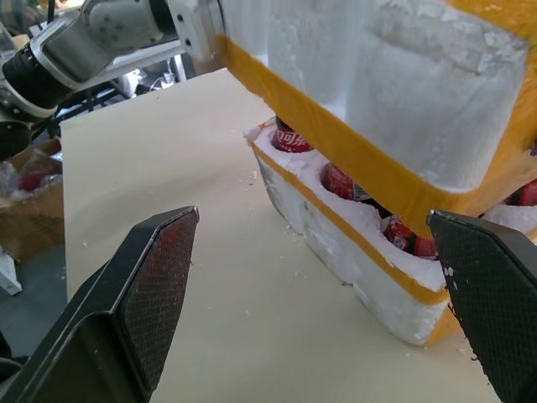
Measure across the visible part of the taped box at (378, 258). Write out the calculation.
True size ≈ 26.3 cm
Opposite edges: (252, 129), (450, 333)
Apparent size = √((450 - 252)² + (333 - 129)²) = 284 px
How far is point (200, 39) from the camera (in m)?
0.260
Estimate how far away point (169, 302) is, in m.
0.078
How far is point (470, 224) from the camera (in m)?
0.082
